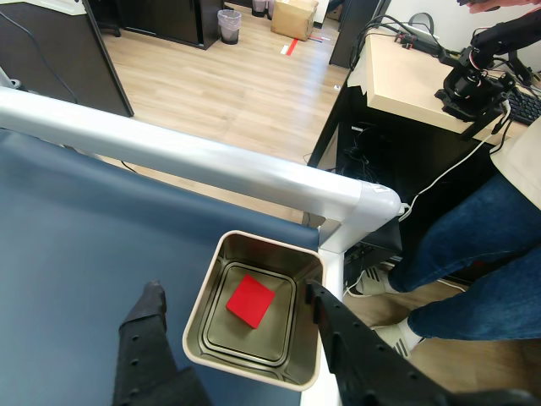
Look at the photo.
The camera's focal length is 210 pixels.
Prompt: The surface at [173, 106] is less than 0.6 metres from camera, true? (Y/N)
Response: N

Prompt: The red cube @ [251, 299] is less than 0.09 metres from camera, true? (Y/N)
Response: N

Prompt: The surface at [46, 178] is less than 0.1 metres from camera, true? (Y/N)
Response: N

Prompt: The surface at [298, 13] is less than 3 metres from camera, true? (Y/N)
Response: Y

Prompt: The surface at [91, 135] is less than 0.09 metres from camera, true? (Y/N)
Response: N

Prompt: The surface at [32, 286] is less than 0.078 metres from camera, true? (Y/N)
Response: N

